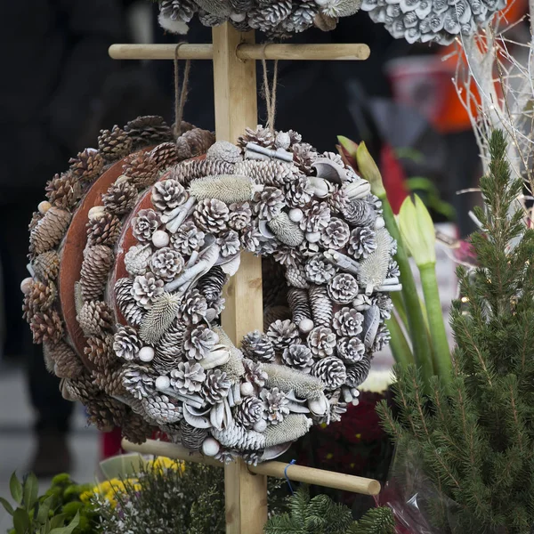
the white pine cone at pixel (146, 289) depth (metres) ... 1.30
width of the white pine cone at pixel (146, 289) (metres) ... 0.03
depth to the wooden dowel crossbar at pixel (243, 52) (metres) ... 1.41
